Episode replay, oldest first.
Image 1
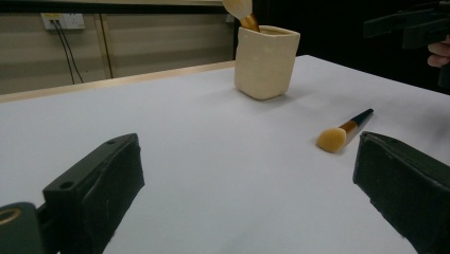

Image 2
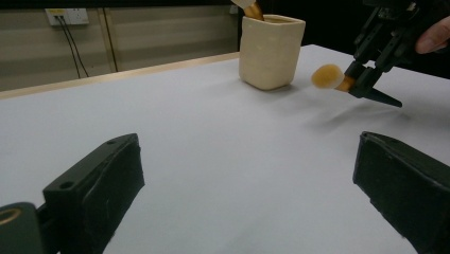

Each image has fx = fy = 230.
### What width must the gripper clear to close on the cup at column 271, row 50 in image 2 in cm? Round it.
10

